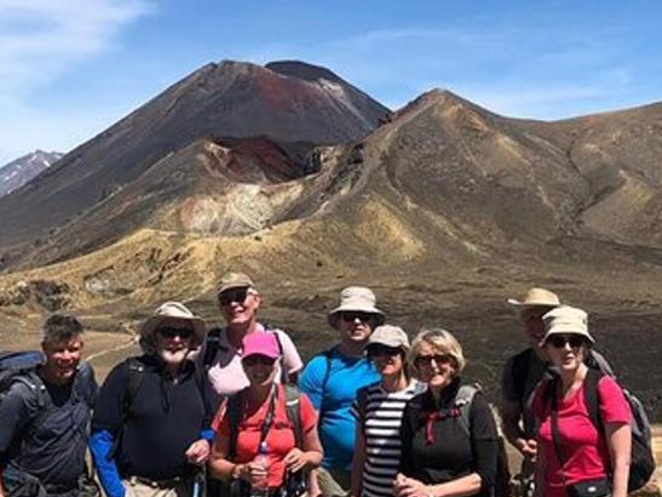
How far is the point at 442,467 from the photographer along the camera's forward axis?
4727mm

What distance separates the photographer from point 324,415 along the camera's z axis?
541cm

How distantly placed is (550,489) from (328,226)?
69.3m

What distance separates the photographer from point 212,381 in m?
5.20

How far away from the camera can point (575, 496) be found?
4.46 metres

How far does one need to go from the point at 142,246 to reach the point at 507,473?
2638 inches

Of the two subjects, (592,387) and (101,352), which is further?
(101,352)

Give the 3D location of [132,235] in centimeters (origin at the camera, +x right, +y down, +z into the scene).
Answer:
(-1452, -90, 7503)

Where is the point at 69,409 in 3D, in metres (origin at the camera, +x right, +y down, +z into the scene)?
(-1.25, 0.77, 4.85)

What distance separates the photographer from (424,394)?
4828 millimetres

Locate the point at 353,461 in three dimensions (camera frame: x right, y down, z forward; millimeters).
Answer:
(113, 1052, 5074)

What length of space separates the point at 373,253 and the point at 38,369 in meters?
67.3

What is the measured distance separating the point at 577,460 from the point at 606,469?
0.13 m

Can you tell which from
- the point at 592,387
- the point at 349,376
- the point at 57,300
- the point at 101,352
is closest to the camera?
the point at 592,387

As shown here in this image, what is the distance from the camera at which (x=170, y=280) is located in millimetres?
64621

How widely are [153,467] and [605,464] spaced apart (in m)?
2.15

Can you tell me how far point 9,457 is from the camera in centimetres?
476

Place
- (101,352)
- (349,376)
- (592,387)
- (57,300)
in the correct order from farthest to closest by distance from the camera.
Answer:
(57,300) > (101,352) > (349,376) > (592,387)

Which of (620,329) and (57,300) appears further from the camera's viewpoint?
(57,300)

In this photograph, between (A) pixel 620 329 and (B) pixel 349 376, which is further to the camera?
(A) pixel 620 329

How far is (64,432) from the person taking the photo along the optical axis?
4.82m

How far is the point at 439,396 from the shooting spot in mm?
4776

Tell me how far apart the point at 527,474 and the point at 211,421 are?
1.68 meters
